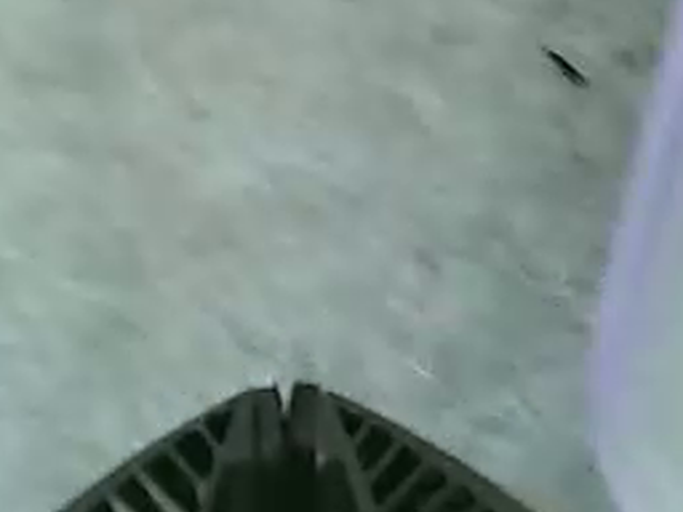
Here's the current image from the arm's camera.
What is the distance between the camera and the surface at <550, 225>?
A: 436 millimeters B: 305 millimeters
B: 305 millimeters
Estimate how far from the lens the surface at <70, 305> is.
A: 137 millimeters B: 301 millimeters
B: 301 millimeters
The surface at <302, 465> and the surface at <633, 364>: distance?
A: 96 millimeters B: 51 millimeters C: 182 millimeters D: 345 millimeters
C: 182 millimeters
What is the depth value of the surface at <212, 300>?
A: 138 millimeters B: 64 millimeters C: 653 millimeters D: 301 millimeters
D: 301 millimeters
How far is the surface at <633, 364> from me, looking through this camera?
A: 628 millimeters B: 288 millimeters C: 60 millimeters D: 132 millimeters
B: 288 millimeters
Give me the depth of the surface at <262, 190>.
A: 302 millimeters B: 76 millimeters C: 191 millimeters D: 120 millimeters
A: 302 millimeters
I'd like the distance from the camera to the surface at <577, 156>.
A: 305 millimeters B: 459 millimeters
A: 305 millimeters
